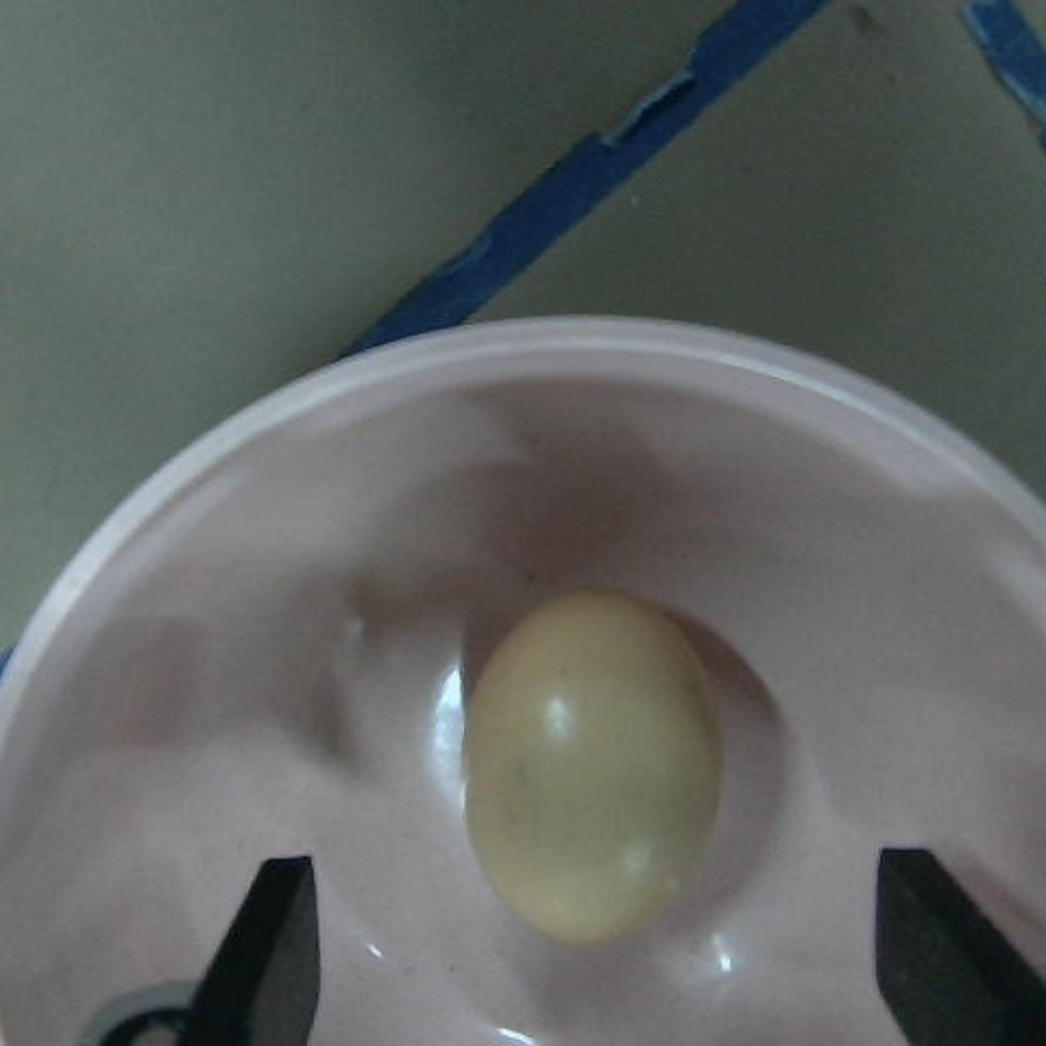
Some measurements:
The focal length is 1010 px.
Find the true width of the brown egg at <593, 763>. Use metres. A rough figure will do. My estimate is 0.04 metres.
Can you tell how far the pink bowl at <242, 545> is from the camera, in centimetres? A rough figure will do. Approximately 14 centimetres.
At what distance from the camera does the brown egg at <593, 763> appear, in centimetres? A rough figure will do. The depth is 15 centimetres.
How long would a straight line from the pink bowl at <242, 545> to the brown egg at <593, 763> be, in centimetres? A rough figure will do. Straight line: 6 centimetres.
